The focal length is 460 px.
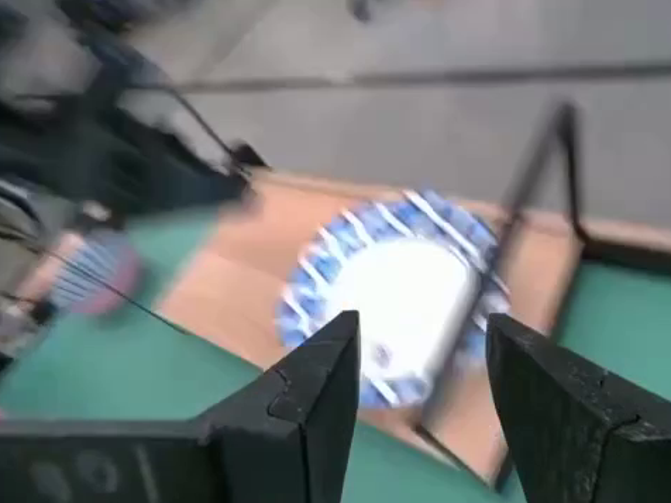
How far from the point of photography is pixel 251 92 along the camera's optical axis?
2648mm

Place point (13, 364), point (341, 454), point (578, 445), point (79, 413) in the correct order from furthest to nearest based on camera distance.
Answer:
point (13, 364) > point (79, 413) > point (341, 454) > point (578, 445)

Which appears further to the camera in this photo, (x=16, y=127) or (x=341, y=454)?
(x=16, y=127)

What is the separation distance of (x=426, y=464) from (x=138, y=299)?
0.443 metres

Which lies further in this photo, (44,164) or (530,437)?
(44,164)

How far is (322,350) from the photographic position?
8.4 centimetres

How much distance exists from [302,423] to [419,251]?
299mm

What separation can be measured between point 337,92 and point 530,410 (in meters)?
2.359

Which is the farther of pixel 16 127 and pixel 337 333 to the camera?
pixel 16 127

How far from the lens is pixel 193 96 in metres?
2.940

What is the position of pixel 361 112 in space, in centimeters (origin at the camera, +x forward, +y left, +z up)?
(210.8, -12.4, 63.7)

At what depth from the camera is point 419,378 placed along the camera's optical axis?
0.290m

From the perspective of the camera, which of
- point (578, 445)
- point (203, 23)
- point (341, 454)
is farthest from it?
point (203, 23)

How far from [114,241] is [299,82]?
2.027 m

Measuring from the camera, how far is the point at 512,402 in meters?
0.084

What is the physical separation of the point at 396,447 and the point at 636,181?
1226mm

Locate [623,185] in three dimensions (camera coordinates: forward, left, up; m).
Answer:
(1.236, -0.823, 0.190)

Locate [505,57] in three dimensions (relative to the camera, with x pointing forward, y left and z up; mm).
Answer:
(1842, -703, 805)

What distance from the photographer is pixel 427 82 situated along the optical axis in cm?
200.5

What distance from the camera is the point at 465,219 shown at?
355 mm

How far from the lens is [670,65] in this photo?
1.409 m

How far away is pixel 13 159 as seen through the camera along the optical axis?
12.14 inches

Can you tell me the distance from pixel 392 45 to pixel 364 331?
226.4cm
